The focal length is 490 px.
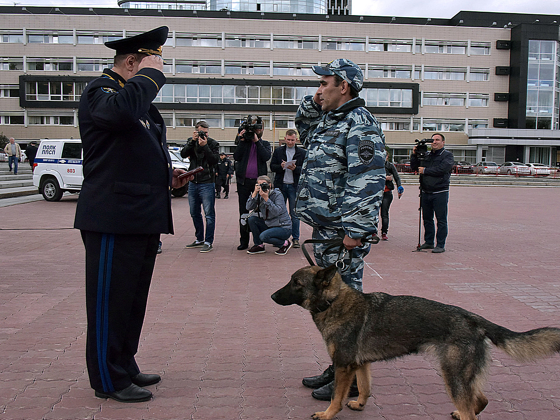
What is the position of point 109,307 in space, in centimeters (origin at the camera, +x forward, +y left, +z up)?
(311, 106, -61)

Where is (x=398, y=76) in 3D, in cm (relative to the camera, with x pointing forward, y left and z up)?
(6469, -1564, 1752)

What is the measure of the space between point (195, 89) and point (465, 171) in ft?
109

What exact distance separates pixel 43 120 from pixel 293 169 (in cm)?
6126

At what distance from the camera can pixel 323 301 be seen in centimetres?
310

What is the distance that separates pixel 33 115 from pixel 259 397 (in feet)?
221

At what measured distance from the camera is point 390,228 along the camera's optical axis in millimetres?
12288

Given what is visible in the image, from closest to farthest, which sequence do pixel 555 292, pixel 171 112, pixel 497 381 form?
pixel 497 381
pixel 555 292
pixel 171 112

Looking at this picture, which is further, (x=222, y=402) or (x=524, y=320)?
(x=524, y=320)

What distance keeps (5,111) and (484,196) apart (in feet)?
194

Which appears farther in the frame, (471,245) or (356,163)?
(471,245)

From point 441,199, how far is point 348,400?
6.41 meters

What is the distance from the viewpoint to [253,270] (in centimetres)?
743

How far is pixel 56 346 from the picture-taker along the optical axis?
14.1 ft

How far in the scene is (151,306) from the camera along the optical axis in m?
5.50

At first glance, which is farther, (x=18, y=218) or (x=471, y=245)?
(x=18, y=218)

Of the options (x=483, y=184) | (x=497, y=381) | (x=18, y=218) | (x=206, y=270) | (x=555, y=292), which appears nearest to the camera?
(x=497, y=381)

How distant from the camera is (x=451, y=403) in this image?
3.30 meters

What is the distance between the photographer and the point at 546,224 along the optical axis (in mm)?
13041

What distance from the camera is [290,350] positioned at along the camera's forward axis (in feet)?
14.0

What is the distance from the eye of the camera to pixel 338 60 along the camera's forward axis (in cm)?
350

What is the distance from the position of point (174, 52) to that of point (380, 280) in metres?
60.5

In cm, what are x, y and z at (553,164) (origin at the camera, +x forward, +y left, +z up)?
(6376, -3562, 594)
